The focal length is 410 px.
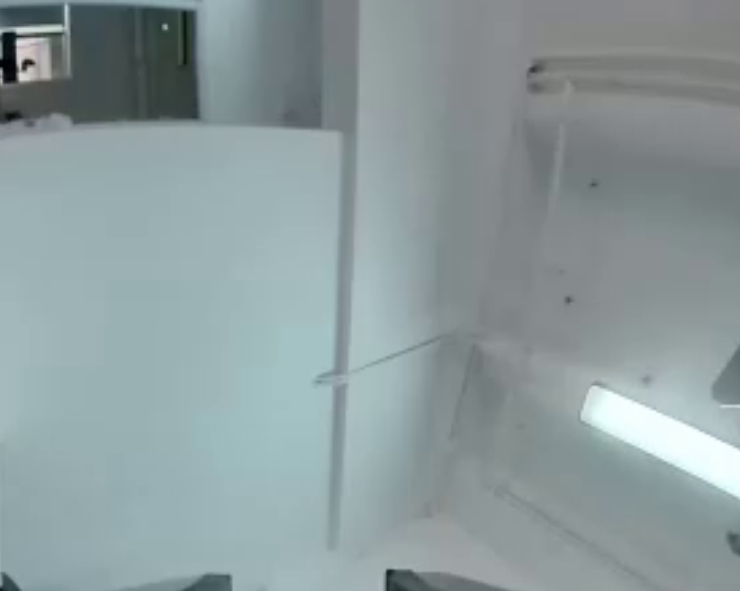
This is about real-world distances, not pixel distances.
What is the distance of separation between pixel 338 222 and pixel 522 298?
1429mm

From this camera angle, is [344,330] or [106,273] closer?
[106,273]

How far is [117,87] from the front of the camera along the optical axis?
289.9cm

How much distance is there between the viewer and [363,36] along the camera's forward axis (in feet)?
4.894

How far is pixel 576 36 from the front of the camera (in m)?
2.175

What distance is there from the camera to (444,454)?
2703 millimetres

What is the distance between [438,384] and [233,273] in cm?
145.6

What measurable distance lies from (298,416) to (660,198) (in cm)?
219.0

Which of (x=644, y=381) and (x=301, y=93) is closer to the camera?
(x=644, y=381)

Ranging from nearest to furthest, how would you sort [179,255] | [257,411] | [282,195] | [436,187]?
[179,255] → [282,195] → [257,411] → [436,187]

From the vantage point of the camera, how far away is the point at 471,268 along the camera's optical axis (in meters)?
2.299

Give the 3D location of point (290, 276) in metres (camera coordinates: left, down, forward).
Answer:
(0.317, -0.080, 1.626)

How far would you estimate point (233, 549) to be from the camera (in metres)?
1.803

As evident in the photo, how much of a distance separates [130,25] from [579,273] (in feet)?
12.452

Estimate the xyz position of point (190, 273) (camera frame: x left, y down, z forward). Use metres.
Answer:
(0.622, -0.089, 1.351)

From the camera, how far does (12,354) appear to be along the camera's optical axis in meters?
1.001

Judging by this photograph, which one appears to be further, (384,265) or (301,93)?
(301,93)

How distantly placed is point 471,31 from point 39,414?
240.7 cm

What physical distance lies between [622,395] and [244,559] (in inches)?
83.67

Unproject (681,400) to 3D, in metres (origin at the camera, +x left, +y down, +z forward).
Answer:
(-1.706, 0.501, 1.919)

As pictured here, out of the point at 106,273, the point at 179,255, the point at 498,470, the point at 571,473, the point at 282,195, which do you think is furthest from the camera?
the point at 498,470

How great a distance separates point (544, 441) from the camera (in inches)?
94.75

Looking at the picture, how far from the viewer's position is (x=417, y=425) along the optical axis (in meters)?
2.393
